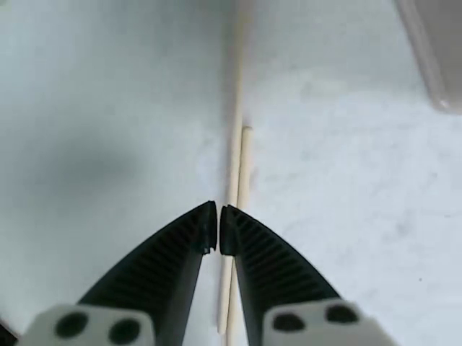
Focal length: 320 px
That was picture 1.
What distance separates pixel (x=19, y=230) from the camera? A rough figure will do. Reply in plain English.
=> 18 centimetres or so.
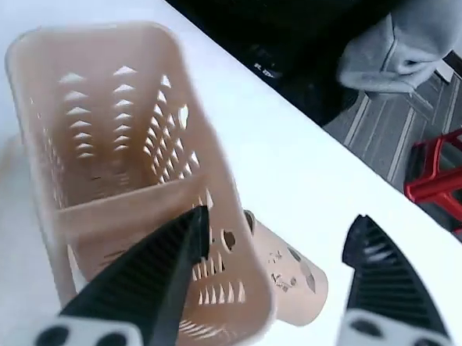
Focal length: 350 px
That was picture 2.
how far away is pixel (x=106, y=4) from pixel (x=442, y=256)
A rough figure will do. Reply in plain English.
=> Somewhere around 46 centimetres.
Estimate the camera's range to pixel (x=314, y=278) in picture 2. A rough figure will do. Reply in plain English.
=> 29 centimetres or so.
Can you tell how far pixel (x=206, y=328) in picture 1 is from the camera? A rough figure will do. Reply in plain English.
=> 20 centimetres.
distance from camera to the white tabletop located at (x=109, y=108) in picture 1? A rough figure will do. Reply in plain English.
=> Depth: 16 centimetres.
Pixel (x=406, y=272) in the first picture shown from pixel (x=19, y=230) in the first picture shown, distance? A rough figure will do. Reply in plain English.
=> roughly 22 centimetres
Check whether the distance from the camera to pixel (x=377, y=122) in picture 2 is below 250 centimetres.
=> Yes
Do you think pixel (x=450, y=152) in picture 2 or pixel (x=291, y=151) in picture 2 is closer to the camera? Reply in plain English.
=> It looks like pixel (x=291, y=151) in picture 2 is nearer.
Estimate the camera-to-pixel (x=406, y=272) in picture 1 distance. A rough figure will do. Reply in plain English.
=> I'd say 19 centimetres.
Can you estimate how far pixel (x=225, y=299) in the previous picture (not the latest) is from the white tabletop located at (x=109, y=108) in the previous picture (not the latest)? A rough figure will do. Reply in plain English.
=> 12 centimetres
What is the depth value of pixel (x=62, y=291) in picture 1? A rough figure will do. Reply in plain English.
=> Roughly 19 centimetres.
